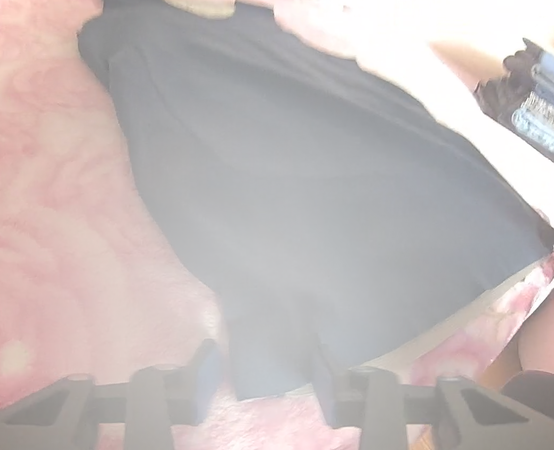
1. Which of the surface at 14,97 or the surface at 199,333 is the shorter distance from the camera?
surface at 199,333
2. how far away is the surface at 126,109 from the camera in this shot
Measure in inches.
9.7
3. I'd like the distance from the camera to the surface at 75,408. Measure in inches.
2.8
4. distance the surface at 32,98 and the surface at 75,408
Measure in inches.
10.3
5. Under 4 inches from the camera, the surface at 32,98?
nope
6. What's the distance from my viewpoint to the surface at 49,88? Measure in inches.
10.5
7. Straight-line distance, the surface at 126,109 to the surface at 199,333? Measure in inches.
6.5
